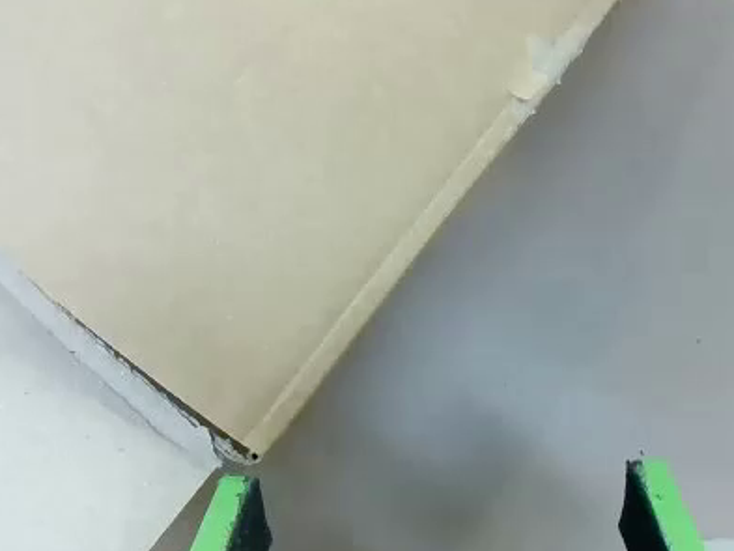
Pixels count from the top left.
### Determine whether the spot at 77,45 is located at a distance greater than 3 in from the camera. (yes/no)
yes

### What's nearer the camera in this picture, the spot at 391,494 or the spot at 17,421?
the spot at 17,421

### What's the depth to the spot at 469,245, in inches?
~10.4 in

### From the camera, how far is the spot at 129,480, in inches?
~5.6 in

